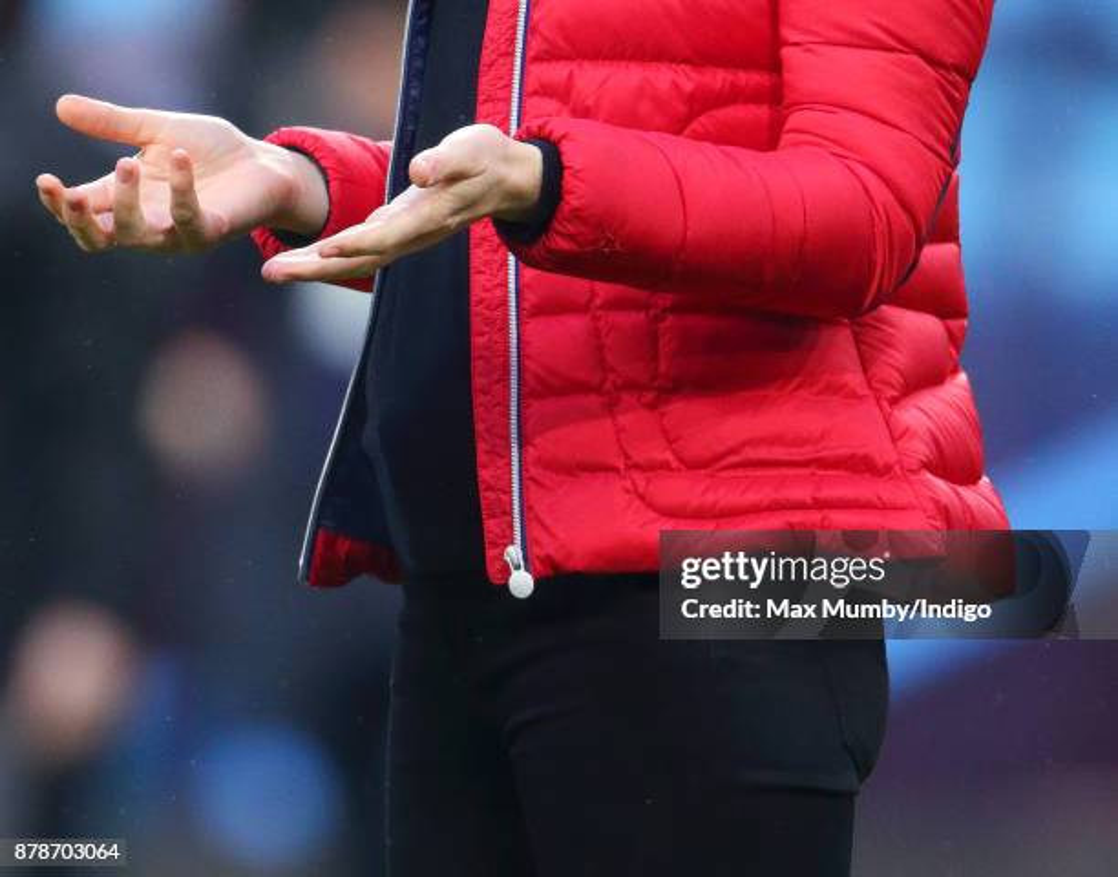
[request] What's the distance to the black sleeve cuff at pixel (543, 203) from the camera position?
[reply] ~167.3 centimetres
